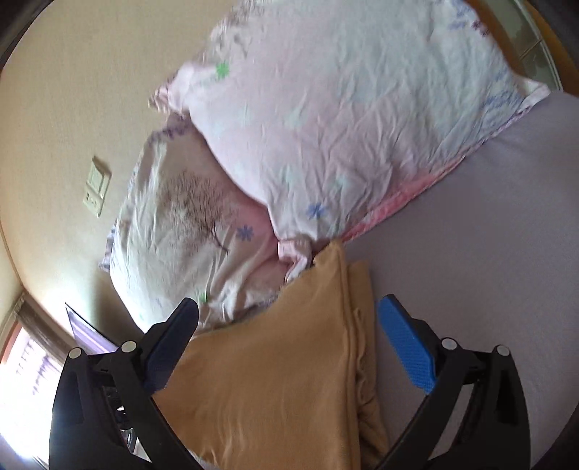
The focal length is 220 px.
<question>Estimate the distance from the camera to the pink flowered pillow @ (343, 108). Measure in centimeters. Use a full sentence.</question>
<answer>The pink flowered pillow @ (343, 108) sits 17.6 cm from the camera.</answer>
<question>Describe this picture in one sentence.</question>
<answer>Two black gripper fingers reach toward a folded tan cloth lying on a bed, with white flowered pillows behind it.</answer>
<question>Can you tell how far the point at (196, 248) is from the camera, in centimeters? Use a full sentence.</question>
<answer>From the lens, the point at (196, 248) is about 32.3 cm away.</answer>
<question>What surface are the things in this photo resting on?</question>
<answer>They are on a bed with a greyish-purple sheet.</answer>
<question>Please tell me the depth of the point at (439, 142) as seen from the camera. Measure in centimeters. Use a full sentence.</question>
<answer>In this image, the depth of the point at (439, 142) is roughly 18.2 cm.</answer>
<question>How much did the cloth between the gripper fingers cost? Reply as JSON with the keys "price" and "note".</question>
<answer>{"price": null, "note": "The photo doesn't show what the cloth cost, so I can't tell."}</answer>
